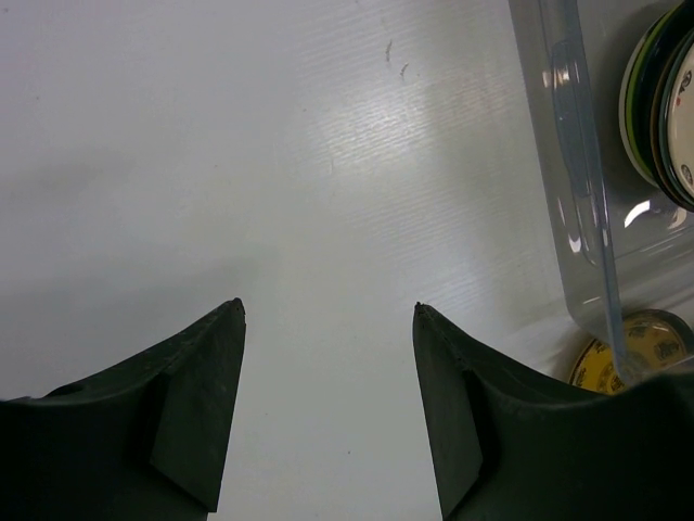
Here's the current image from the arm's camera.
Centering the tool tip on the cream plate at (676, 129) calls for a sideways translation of 24.2 centimeters right.
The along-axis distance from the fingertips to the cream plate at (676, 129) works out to 18.3 centimeters.
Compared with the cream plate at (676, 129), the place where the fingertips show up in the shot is lower.
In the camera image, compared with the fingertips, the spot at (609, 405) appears lower.
